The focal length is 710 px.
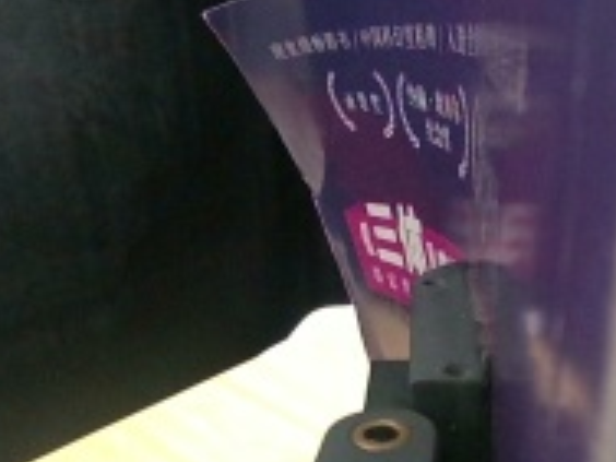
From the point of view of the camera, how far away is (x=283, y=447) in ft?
1.763

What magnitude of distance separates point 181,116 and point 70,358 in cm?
48.4

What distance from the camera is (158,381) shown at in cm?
149.0

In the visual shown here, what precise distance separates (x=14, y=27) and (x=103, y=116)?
0.185m

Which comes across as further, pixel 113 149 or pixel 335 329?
pixel 113 149

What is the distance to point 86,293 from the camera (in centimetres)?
135.8

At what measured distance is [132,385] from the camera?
1.457 meters

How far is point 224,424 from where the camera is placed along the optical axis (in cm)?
58.2

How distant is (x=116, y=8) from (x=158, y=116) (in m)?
0.191

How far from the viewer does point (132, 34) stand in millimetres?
1313

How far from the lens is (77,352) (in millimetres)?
1369

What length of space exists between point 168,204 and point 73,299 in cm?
24.0

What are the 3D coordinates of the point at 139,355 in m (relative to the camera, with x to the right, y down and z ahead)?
(-0.318, 0.244, 1.449)

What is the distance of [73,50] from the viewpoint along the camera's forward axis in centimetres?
125.9

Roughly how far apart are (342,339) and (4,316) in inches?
30.86

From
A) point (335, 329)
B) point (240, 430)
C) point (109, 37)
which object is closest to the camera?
point (240, 430)

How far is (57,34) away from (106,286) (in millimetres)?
436

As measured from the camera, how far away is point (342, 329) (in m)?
0.723

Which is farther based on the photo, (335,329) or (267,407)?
(335,329)

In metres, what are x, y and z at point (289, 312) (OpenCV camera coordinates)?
(-0.035, 0.192, 1.684)

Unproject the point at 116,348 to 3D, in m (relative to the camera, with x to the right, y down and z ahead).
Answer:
(-0.351, 0.225, 1.416)

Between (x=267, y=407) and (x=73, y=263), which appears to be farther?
(x=73, y=263)

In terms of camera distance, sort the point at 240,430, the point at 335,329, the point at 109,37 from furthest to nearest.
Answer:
the point at 109,37, the point at 335,329, the point at 240,430
